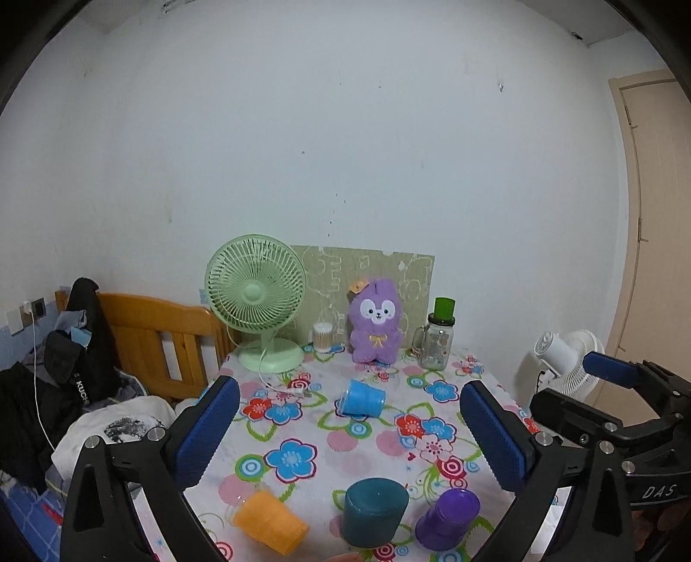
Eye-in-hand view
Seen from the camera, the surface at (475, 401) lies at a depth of 0.095 m.
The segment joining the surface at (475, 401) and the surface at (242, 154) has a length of 0.763 m.
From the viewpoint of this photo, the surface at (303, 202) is 0.663 m away.
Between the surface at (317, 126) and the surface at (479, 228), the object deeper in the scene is the surface at (479, 228).
